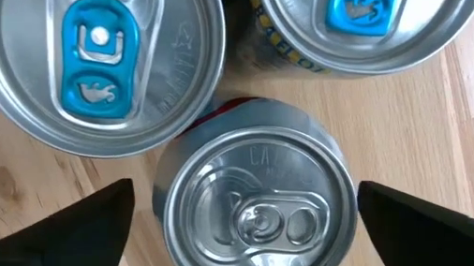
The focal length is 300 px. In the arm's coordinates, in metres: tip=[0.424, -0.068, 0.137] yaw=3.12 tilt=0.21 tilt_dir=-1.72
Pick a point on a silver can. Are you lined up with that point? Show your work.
Silver can: at (255, 199)
Spot straight below the gripper: (254, 190)
Gap right in the picture ≈ -0.003 m
Gap up in the picture ≈ 0.006 m (measured in the arm's xy plane; from this camera angle, the point appears below the landing spot)
Picture right, in the arm's axes = (cos(yaw), sin(yaw)) = (cos(3.12), sin(3.12)) = (-1.000, 0.022)
Picture up, in the arm's axes = (-sin(yaw), cos(yaw)) = (-0.022, -1.000)
Move = gap right × picture right + gap up × picture up = -0.003 × (-1.000, 0.022) + 0.006 × (-0.022, -1.000) = (0.003, -0.006) m
Goal = tip + move = (0.424, -0.068) + (0.003, -0.006) = (0.427, -0.074) m
Distance to move = √(0.003² + (-0.006)²) = 0.007 m
Lined up (within 0.02 m)? 0.007 < 0.02, so yes
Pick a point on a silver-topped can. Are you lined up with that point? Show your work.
Silver-topped can: at (353, 22)
Spot straight below the gripper: (254, 190)
Gap right in the picture ≈ 0.016 m
Gap up in the picture ≈ 0.049 m
Picture right, in the arm's axes = (cos(yaw), sin(yaw)) = (cos(3.12), sin(3.12)) = (-1.000, 0.022)
Picture up, in the arm's axes = (-sin(yaw), cos(yaw)) = (-0.022, -1.000)
Move = gap right × picture right + gap up × picture up = 0.016 × (-1.000, 0.022) + 0.049 × (-0.022, -1.000) = (-0.017, -0.049) m
Goal = tip + move = (0.424, -0.068) + (-0.017, -0.049) = (0.407, -0.117) m
Distance to move = √((-0.017)² + (-0.049)²) = 0.052 m
Lined up (within 0.02 m)? 0.052 ≥ 0.02, so no
